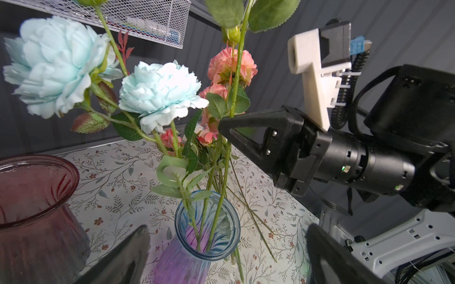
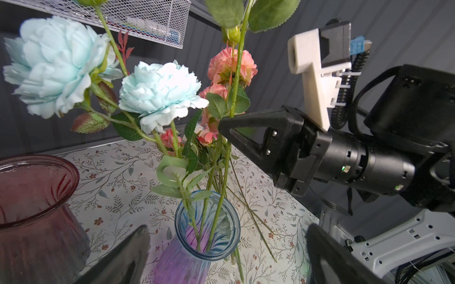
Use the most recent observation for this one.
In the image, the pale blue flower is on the left.
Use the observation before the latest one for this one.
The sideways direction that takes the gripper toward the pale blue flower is left.
